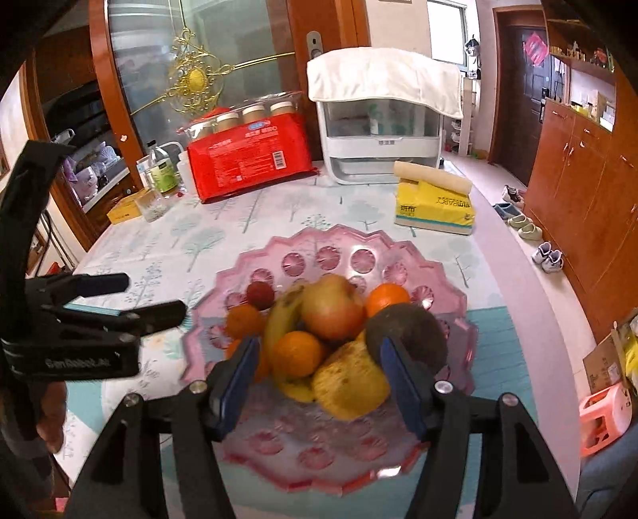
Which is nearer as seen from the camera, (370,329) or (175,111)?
(370,329)

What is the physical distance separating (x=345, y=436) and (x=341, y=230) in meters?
0.226

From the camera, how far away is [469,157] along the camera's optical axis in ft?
7.834

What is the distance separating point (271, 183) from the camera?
1.859ft

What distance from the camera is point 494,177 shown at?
2009 mm

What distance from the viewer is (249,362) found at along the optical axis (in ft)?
0.325

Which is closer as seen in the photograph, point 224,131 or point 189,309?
point 189,309

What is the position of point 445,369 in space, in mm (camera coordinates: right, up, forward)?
(109, -83, 181)

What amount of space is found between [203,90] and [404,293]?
0.752 metres

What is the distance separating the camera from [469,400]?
0.217ft

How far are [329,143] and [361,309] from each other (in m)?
0.354

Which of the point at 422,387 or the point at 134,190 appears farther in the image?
the point at 134,190

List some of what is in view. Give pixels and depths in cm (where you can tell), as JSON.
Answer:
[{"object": "yellow mottled fruit", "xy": [351, 383], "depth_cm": 17.3}, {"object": "yellow tissue pack", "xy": [435, 208], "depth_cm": 34.7}, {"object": "red pack", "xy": [247, 160], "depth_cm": 50.1}, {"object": "pink glass fruit bowl", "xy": [331, 236]}, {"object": "banana", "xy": [283, 315], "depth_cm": 25.2}]

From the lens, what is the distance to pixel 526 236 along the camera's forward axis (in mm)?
1341

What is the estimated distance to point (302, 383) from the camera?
212 mm

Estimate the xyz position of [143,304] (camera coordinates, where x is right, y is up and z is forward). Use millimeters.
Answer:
(-313, -52, 347)

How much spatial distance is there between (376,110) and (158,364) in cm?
56.2

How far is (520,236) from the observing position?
137.6 cm
